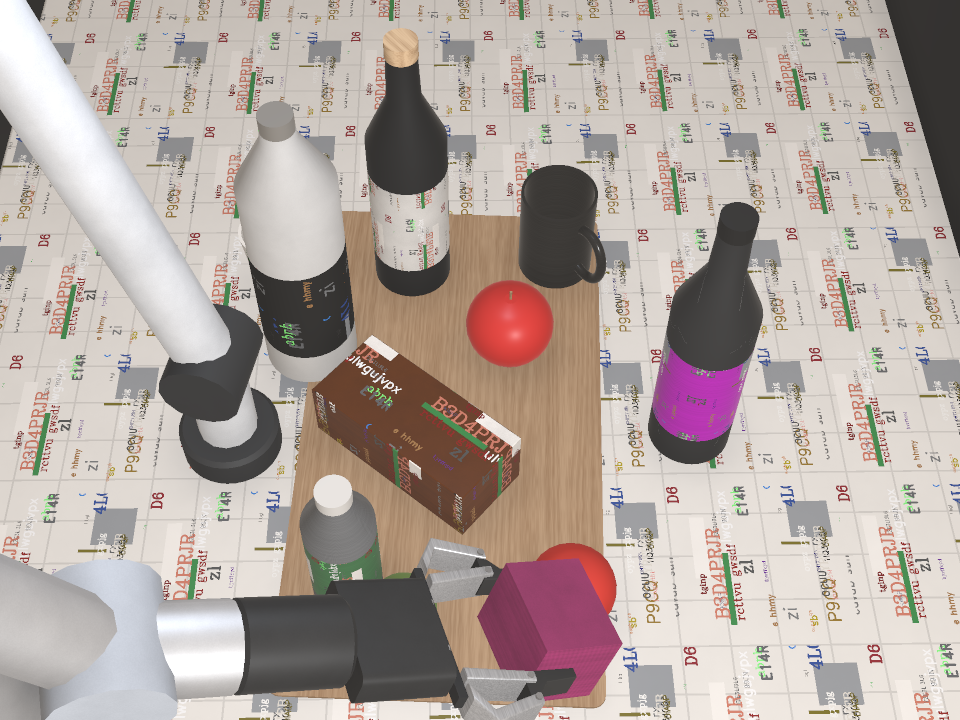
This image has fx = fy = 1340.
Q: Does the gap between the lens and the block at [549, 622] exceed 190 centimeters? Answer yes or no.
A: no
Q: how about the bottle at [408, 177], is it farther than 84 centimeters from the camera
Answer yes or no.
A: yes
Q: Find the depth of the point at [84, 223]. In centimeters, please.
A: The camera is 98.5 centimeters from the point at [84, 223].
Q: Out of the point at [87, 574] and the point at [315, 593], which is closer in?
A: The point at [87, 574] is in front.
